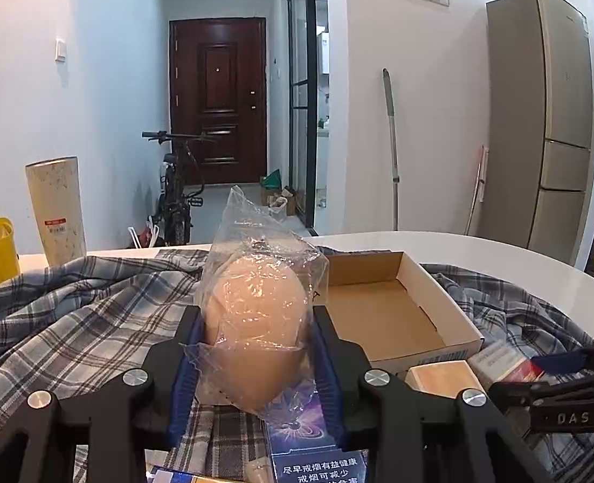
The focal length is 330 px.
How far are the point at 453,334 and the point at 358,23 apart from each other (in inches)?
60.32

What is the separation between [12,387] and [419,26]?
76.02 inches

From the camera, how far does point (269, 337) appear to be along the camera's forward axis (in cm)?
10.2

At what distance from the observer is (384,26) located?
134.4cm

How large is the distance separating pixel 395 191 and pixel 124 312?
1.490m

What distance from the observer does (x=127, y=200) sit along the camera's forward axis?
1.977 meters

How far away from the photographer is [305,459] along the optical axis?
0.481 ft

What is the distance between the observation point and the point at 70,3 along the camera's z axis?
2.844 ft

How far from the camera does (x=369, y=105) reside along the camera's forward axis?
4.833 feet

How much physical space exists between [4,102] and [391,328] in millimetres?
1081

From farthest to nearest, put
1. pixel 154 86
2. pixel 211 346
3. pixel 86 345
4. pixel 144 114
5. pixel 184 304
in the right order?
pixel 154 86 → pixel 144 114 → pixel 184 304 → pixel 86 345 → pixel 211 346

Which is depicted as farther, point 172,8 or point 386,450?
point 172,8

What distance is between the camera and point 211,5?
3211 millimetres

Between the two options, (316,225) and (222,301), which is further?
(316,225)

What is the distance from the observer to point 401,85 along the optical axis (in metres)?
1.469

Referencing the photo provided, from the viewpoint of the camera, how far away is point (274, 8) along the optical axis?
9.917ft

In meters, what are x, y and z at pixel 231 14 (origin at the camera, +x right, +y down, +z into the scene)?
(-0.722, -2.789, 3.319)

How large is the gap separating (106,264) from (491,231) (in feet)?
6.472

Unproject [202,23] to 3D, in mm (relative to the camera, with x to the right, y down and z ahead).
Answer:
(-1074, -2668, 3294)

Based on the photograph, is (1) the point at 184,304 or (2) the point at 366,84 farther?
(2) the point at 366,84

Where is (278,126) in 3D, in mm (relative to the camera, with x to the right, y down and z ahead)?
(-178, -1237, 3441)

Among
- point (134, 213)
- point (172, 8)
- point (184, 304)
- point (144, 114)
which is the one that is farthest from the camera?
point (172, 8)
